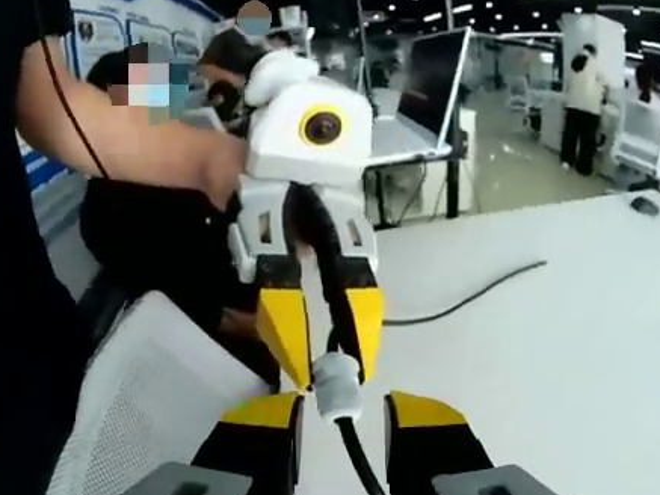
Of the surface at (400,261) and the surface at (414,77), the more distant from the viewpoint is the surface at (414,77).
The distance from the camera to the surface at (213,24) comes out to 288 centimeters.
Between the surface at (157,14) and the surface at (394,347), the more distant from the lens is the surface at (157,14).
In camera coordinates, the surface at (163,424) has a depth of 24 centimeters.
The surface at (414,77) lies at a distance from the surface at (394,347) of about 63 centimeters.
